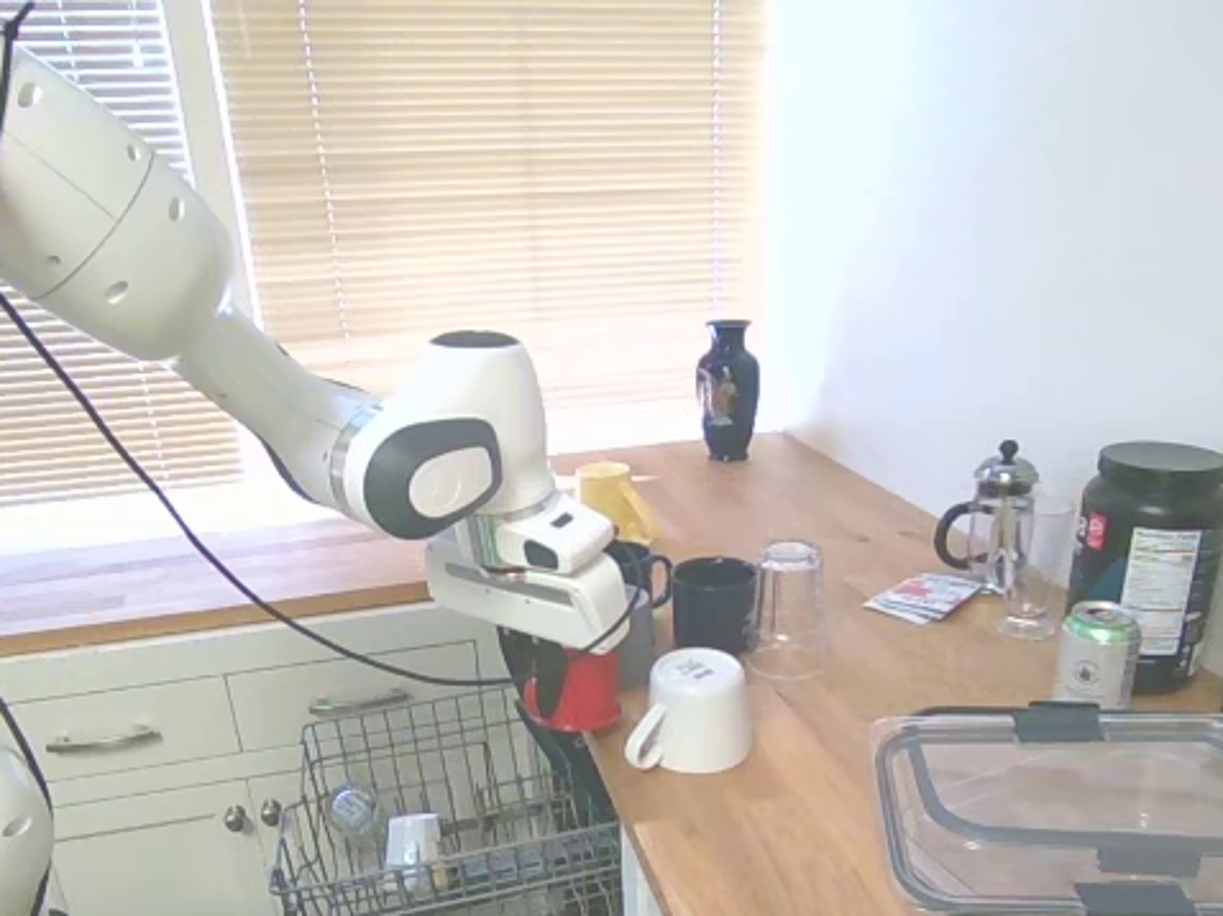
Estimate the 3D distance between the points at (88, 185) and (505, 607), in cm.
45.2
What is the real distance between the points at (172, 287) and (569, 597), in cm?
37.5
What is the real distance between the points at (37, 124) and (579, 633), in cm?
49.5
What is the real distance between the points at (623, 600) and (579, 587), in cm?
4.9
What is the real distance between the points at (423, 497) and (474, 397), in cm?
8.5
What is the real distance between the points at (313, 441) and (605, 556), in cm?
24.1
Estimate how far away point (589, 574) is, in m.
0.788
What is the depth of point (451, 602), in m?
0.905
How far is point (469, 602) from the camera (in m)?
0.889
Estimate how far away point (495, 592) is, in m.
0.861
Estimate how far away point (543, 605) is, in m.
0.830
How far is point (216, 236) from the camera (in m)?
0.569
